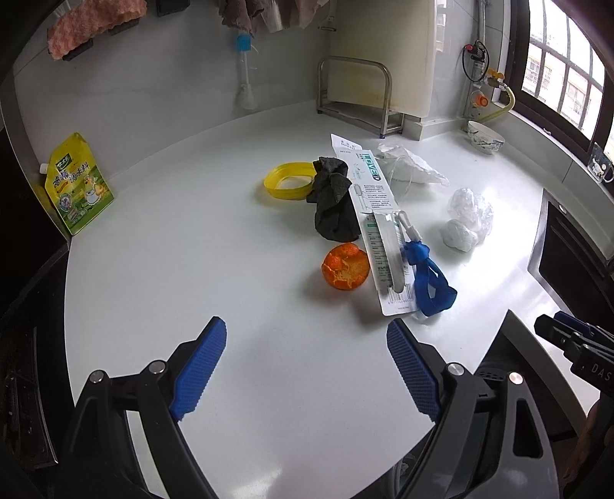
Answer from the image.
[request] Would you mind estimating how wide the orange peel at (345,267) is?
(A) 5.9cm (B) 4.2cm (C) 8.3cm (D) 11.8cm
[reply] B
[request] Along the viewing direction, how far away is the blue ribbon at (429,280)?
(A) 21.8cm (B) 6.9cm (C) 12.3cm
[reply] A
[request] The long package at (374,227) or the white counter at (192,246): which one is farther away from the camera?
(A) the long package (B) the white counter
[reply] B
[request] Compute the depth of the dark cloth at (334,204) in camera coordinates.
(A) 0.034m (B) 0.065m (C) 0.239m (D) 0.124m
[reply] C
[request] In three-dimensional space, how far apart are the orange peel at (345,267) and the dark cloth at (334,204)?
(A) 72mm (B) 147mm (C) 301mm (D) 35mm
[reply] A
